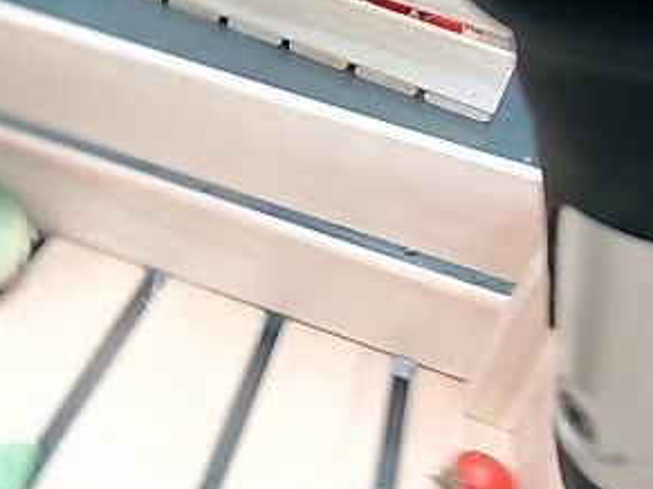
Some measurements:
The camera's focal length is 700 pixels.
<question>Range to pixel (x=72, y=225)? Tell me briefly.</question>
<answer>The camera is separated from pixel (x=72, y=225) by 397 millimeters.</answer>
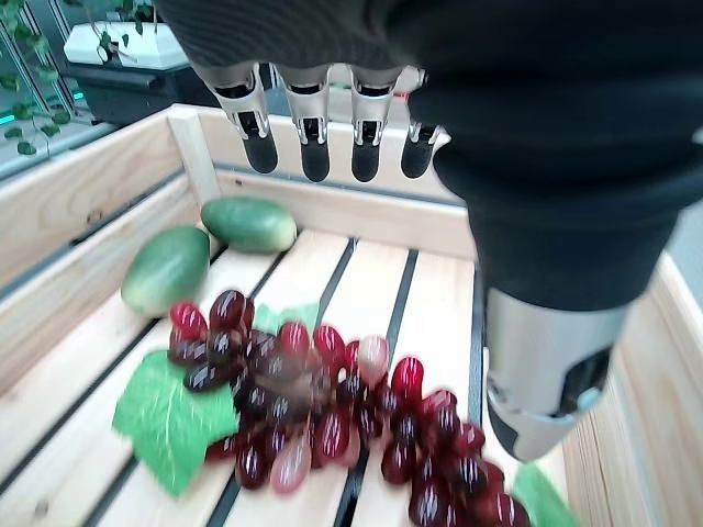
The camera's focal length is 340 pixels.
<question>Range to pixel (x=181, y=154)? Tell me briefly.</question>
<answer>The camera is separated from pixel (x=181, y=154) by 388 millimeters.</answer>
